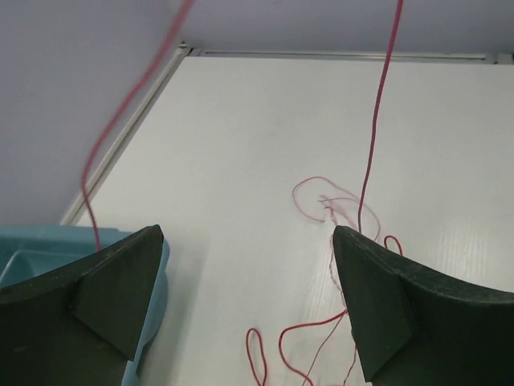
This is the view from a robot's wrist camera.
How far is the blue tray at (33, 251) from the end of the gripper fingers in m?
approximately 0.446 m
